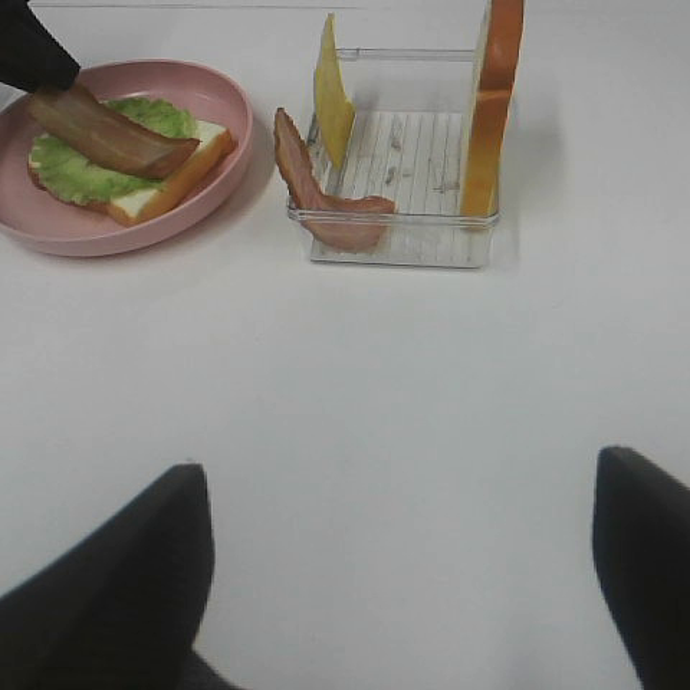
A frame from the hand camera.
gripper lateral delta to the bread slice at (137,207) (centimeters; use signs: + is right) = -16.3
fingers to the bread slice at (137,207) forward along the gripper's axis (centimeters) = 38.5
